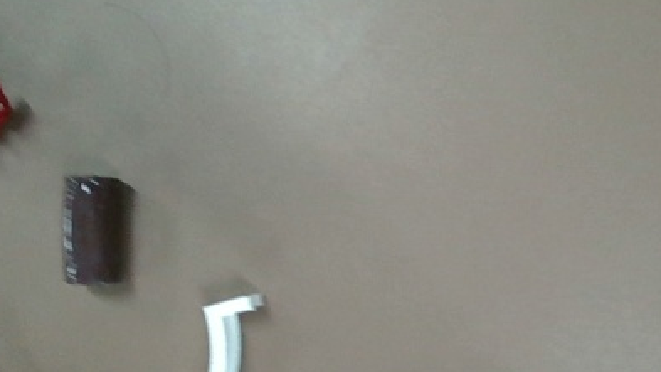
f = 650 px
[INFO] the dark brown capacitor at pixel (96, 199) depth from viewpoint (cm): 36.5
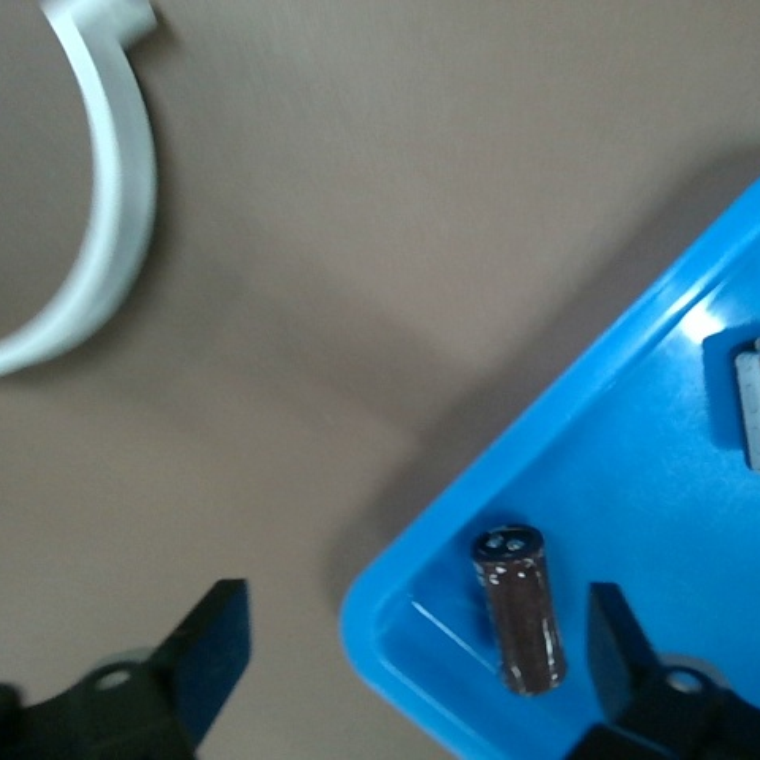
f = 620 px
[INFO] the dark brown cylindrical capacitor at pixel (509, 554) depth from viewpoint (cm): 23.5
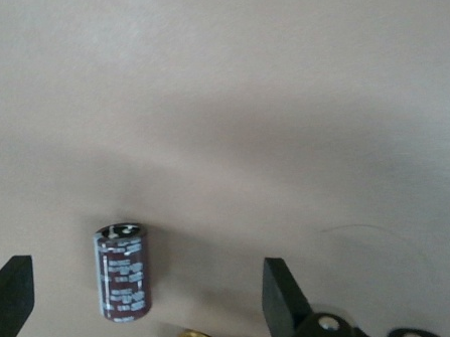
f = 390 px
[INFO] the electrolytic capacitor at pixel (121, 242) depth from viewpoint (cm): 20.8
